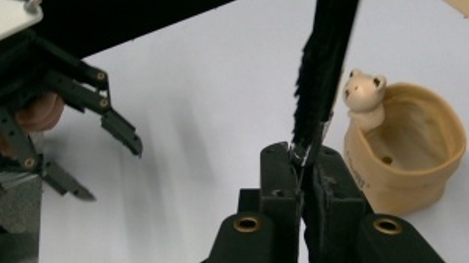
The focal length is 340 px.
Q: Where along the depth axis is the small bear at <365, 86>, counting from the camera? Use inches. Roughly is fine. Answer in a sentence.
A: Seen from the camera, the small bear at <365, 86> lies at a depth of 9 in.
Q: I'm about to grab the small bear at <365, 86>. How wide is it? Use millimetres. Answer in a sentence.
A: For the small bear at <365, 86>, the width is 23 mm.
